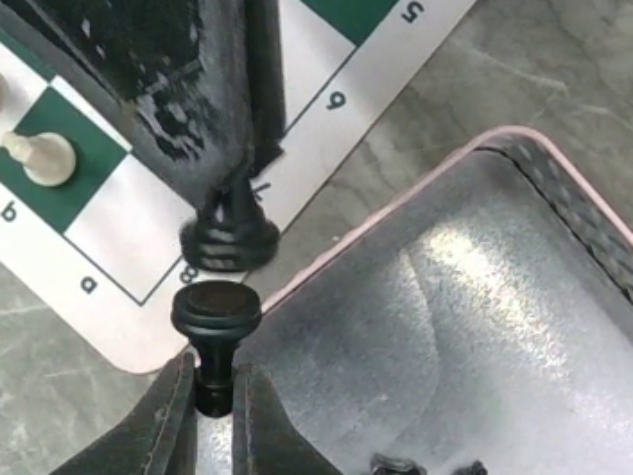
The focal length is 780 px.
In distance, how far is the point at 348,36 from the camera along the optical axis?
0.845ft

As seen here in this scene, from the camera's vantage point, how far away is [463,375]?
0.25 meters

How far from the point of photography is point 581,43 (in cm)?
25.5

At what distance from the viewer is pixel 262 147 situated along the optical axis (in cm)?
12.7

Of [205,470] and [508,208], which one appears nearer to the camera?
[205,470]

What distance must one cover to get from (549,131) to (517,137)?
5.0 cm

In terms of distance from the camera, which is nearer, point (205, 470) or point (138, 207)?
point (205, 470)

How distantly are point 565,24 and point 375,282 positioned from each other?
100mm

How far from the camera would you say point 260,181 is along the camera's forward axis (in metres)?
0.26

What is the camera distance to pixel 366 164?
25.8cm

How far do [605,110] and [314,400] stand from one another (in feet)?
0.43

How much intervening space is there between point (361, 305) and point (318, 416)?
0.04 metres

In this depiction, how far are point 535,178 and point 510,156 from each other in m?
0.01

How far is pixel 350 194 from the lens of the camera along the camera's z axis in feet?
0.85

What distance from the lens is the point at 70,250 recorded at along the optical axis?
26.1 centimetres

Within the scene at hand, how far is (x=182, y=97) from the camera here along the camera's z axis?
0.389ft

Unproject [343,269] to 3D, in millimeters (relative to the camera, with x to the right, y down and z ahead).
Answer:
(8, 11, 255)

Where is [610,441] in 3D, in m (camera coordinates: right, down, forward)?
(0.092, 0.065, 0.250)

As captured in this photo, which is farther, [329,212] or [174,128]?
[329,212]

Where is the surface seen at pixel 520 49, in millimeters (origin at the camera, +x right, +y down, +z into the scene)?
(64, -59, 256)

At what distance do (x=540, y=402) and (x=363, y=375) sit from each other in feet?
0.18
